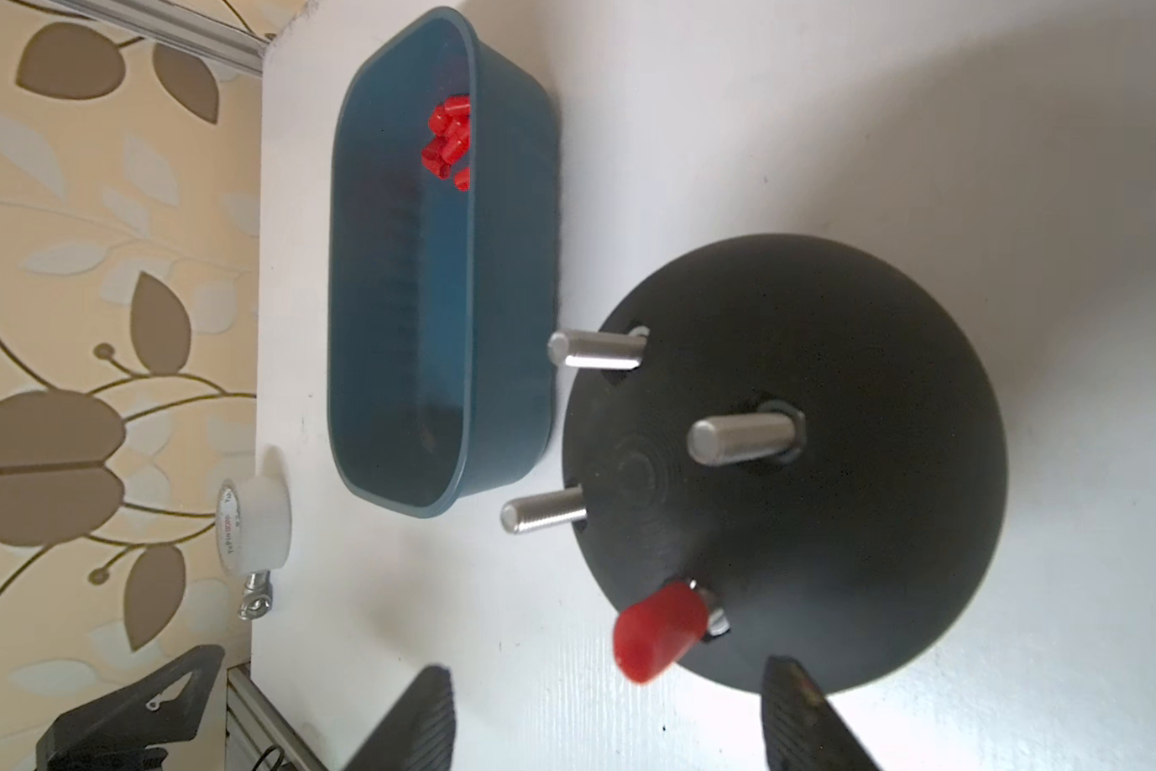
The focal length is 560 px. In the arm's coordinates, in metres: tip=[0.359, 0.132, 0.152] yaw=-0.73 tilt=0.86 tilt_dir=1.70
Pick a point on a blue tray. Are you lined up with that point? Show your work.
Blue tray: pixel (443, 260)
Spot straight below the gripper: (640, 679)
Offset right in the picture ≈ -0.276 m
Offset up in the picture ≈ 0.143 m
Picture right, in the arm's axes = (cos(yaw), sin(yaw)) = (cos(-0.73), sin(-0.73)) = (0.745, -0.667)
Picture up, in the arm's axes = (-sin(yaw), cos(yaw)) = (0.667, 0.745)
Move = offset right × picture right + offset up × picture up = -0.276 × (0.745, -0.667) + 0.143 × (0.667, 0.745) = (-0.110, 0.291) m
New position = tip + move = (0.359, 0.132) + (-0.110, 0.291) = (0.249, 0.423) m
Length of the move = √((-0.110)² + 0.291²) = 0.311 m
Lined up (within 0.02 m)? 0.311 ≥ 0.02, so no
